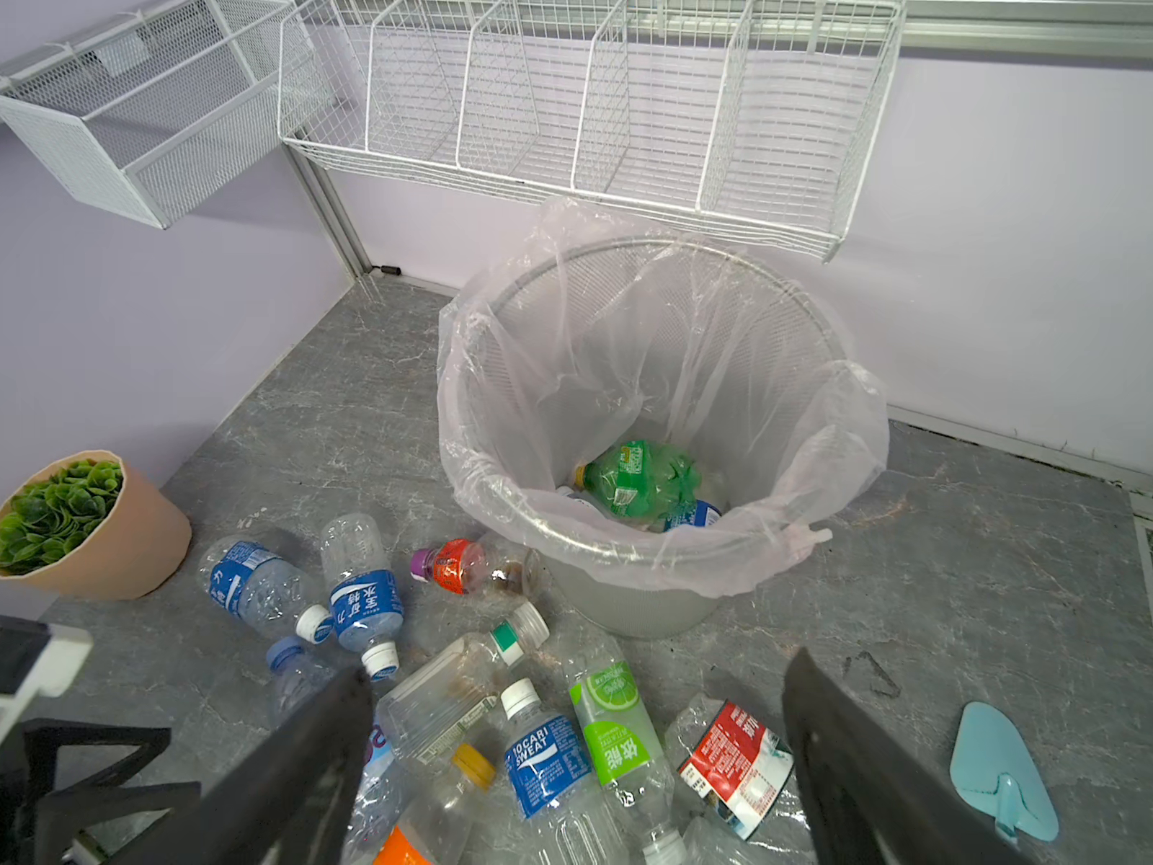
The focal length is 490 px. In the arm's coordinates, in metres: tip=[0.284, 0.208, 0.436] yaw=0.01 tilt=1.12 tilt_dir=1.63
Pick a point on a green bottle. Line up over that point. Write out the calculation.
Green bottle: pixel (638, 480)
Spot straight below the gripper: (618, 785)
Error right in the image ≈ 0.039 m
Error up in the image ≈ 0.253 m
Image right, in the arm's axes = (cos(yaw), sin(yaw)) = (cos(0.01), sin(0.01)) = (1.000, 0.010)
Image up, in the arm's axes = (-sin(yaw), cos(yaw)) = (-0.010, 1.000)
Move = error right × image right + error up × image up = 0.039 × (1.000, 0.010) + 0.253 × (-0.010, 1.000) = (0.036, 0.253) m
Target = tip + move = (0.284, 0.208) + (0.036, 0.253) = (0.320, 0.461) m
Distance to move = √(0.036² + 0.253²) = 0.256 m
Lined up to begin with (within 0.02 m)? 0.256 ≥ 0.02, so no
